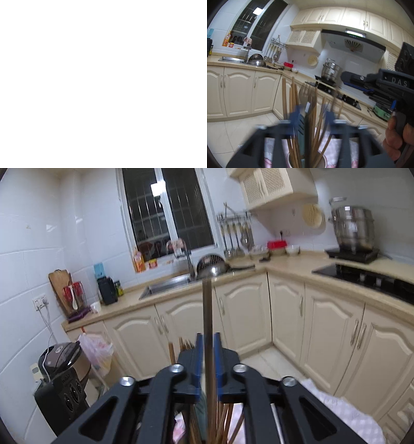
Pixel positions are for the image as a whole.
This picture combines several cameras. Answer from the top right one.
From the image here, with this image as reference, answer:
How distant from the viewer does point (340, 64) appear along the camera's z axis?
1.29 metres

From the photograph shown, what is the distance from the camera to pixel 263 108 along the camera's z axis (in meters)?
1.10

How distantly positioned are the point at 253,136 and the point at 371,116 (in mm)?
911

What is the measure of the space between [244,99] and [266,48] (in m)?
1.04

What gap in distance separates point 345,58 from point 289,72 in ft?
3.47

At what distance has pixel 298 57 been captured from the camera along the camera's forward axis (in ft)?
5.62

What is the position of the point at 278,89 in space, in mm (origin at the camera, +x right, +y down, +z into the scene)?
(-507, 45, 1173)

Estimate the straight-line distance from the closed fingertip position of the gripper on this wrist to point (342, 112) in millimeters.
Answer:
715

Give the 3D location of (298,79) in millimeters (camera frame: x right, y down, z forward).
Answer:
(-169, -86, 1025)

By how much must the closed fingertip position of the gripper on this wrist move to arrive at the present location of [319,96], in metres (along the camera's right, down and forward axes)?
(0.086, 0.071, 0.724)

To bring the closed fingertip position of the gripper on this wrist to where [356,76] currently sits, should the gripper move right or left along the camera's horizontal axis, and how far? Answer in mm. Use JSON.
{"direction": "right", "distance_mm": 70}

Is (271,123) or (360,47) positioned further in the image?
(271,123)

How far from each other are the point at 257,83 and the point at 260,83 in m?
0.05

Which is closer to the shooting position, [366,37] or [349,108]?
[349,108]

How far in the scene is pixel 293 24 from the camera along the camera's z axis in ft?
4.22

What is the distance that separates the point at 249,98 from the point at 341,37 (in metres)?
1.46

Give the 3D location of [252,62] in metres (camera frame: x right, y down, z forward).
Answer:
(-0.813, -0.332, 0.839)

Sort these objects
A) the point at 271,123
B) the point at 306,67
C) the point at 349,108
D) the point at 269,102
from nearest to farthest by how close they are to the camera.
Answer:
the point at 349,108, the point at 271,123, the point at 269,102, the point at 306,67

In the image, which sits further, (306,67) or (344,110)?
(306,67)

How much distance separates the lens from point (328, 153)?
223mm

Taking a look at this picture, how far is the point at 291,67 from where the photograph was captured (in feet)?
5.43

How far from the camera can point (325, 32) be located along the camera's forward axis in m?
0.89

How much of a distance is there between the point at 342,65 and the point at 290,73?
912 millimetres

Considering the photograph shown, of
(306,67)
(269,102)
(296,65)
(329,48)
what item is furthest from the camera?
(296,65)

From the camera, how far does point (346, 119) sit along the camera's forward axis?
704 millimetres

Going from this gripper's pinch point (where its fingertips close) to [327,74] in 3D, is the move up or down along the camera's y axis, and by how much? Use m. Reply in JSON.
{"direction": "up", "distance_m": 0.189}

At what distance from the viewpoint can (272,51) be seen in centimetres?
137.8
